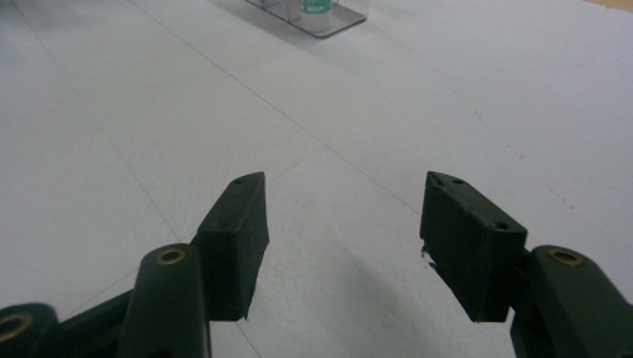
What's the 3D distance the surface at (218, 54) to the surface at (256, 36)?
[1] 38 millimetres
[2] 61 millimetres
[1]
Which is closest to the camera between the surface at (227, 315) and the surface at (256, 36)?
[1] the surface at (227, 315)
[2] the surface at (256, 36)
[1]
I need to know which is nearer the camera, the surface at (218, 54) or the surface at (420, 100).
[1] the surface at (420, 100)
[2] the surface at (218, 54)
[1]
Camera distance of the surface at (17, 164)?
[1] 271 millimetres
[2] 389 millimetres
[3] 189 millimetres
[3]
